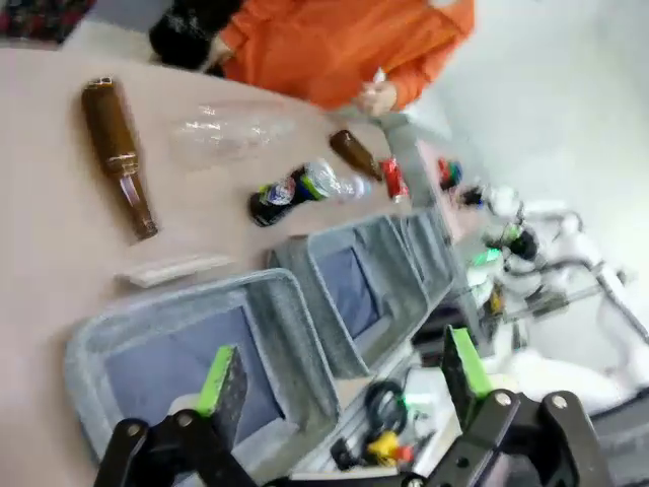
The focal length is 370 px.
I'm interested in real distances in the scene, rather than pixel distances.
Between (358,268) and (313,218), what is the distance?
14.0cm

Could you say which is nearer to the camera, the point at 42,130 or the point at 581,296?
the point at 42,130

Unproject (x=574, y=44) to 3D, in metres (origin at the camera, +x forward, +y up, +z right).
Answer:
(1.948, 1.504, 1.834)

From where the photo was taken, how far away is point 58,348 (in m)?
0.274

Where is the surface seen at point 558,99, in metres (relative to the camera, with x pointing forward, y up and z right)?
(2.167, 1.096, 1.717)

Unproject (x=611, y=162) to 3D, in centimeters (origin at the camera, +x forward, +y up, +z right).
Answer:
(200.9, 61.7, 205.4)

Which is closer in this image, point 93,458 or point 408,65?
point 93,458

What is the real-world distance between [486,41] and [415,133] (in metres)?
1.202

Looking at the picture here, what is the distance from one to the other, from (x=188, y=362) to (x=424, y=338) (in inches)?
82.00

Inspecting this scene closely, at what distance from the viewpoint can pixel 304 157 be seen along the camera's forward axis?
2.362 feet

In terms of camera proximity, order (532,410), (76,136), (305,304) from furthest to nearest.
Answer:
1. (305,304)
2. (76,136)
3. (532,410)

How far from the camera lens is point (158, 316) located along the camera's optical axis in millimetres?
367

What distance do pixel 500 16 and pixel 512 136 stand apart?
0.957 metres

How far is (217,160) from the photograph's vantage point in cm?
51.7

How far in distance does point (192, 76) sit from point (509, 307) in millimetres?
2436

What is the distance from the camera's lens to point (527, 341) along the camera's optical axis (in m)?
2.677

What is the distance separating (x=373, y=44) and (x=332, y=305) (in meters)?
0.660

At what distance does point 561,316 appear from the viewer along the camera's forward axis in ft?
8.688

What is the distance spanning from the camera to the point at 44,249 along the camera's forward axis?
0.942 feet

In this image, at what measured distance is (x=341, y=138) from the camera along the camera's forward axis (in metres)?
0.802

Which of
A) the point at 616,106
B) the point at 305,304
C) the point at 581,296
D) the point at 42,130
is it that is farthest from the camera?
the point at 581,296

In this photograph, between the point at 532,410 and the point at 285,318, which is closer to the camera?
the point at 532,410

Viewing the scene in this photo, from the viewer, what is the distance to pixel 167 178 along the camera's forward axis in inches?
17.27
